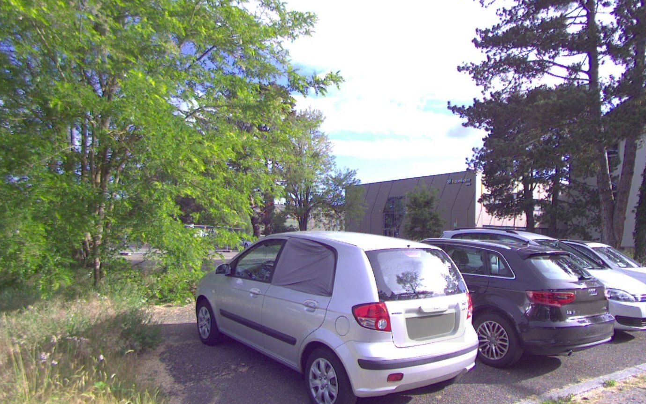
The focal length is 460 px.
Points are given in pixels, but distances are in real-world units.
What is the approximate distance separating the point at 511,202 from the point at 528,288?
4447 cm

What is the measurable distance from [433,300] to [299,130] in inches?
257

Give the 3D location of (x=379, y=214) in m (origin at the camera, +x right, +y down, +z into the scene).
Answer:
(9.15, 2.00, 75.03)

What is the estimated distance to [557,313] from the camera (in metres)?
5.04

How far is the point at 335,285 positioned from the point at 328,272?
0.62ft

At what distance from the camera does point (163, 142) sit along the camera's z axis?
19.6 ft

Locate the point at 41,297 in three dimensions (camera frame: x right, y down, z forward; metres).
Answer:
(-4.04, 1.31, 6.43)

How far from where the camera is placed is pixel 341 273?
388cm

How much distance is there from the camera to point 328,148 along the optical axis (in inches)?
1855

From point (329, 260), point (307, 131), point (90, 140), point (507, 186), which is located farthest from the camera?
point (507, 186)

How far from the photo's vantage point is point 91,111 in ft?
22.3

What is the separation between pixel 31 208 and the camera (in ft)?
18.9

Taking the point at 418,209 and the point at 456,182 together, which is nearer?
the point at 418,209

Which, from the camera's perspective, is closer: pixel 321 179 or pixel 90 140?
pixel 90 140

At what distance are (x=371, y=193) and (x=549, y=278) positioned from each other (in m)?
71.9

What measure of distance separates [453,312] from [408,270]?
3.12 feet

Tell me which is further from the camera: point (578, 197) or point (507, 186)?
point (507, 186)

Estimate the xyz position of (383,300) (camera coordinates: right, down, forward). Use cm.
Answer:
(47, 74, 359)

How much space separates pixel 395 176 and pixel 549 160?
5407 cm

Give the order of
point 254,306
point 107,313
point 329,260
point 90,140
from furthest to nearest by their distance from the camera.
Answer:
point 90,140 > point 107,313 > point 254,306 > point 329,260

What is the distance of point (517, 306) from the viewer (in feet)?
17.2

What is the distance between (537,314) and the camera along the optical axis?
201 inches

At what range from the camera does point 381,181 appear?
75.3 metres
